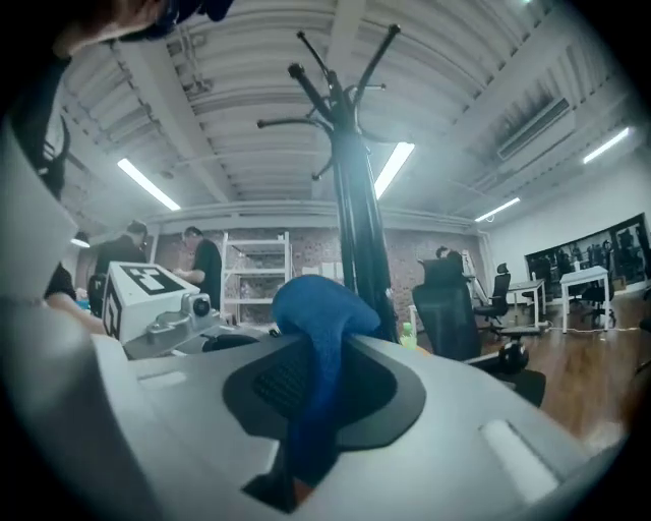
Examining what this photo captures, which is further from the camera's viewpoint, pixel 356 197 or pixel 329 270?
pixel 329 270

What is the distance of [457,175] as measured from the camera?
223.6 cm

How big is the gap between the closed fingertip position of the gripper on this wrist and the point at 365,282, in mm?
85

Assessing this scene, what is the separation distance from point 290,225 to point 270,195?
73.9 centimetres

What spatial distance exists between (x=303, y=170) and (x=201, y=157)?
149.4 cm

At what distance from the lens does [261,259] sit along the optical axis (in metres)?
2.719

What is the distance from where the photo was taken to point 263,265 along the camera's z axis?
2.708 meters

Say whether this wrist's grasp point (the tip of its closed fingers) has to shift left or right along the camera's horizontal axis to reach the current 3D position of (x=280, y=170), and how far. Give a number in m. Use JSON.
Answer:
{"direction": "left", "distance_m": 0.793}

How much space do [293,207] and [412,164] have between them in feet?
7.166

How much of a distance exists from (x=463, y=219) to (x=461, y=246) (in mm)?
917

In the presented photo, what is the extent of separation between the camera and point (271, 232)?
2.869 m

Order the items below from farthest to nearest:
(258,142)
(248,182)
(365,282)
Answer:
(248,182) → (258,142) → (365,282)

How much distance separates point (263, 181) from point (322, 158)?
1251mm

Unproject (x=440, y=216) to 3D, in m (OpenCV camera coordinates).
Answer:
(2.655, -1.009, 3.132)

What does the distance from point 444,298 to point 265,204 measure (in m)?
2.704

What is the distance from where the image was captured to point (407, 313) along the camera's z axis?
3050 millimetres

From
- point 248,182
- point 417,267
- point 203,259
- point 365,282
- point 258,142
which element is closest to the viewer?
point 365,282

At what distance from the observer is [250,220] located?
9.242 ft

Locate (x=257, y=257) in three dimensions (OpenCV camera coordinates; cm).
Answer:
(-133.8, -1.0, 271.0)

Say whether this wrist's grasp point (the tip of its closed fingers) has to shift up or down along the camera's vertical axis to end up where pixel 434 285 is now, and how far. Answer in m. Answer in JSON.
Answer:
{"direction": "down", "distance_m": 0.098}

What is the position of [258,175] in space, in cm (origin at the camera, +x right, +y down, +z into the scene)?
(-118.8, -139.4, 226.6)

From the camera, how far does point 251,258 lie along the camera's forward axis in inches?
105.59

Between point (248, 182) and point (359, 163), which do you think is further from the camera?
point (248, 182)

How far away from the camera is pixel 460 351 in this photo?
0.605 metres

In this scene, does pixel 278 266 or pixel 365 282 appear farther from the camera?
pixel 278 266

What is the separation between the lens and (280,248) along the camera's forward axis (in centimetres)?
255.0

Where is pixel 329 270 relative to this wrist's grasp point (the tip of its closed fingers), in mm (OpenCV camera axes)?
(-3, 173, 2841)
